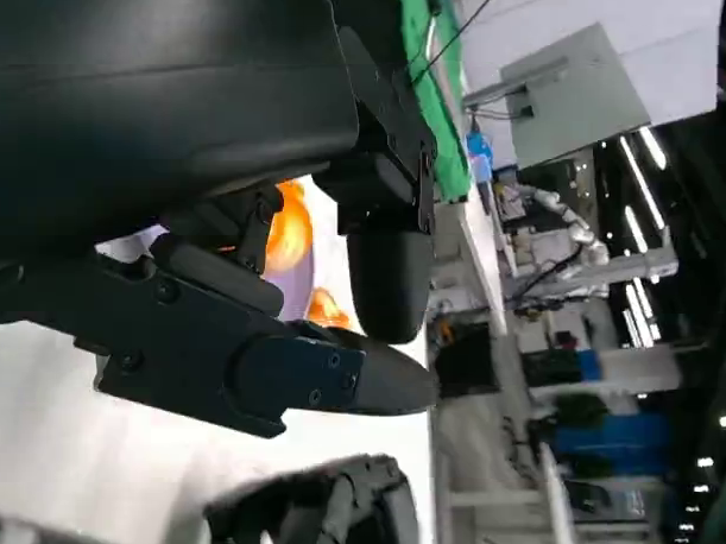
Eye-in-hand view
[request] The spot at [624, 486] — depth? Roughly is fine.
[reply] 13 feet.
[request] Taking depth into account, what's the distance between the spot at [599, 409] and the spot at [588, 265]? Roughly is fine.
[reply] 9 feet.
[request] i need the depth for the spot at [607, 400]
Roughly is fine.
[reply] 14 feet.
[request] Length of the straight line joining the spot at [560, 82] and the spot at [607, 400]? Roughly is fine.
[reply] 12 feet.
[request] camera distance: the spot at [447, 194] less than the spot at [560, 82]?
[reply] Yep.
